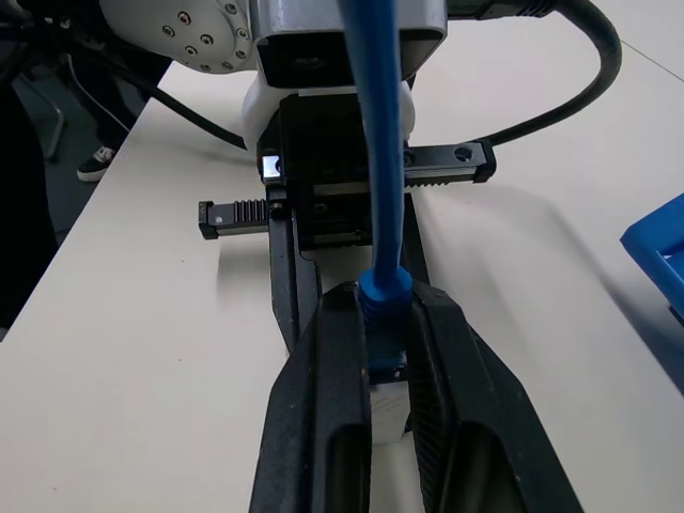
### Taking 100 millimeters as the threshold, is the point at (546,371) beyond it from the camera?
Yes

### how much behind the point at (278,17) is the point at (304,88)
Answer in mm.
30 millimeters

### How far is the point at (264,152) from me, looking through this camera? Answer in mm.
135 millimeters

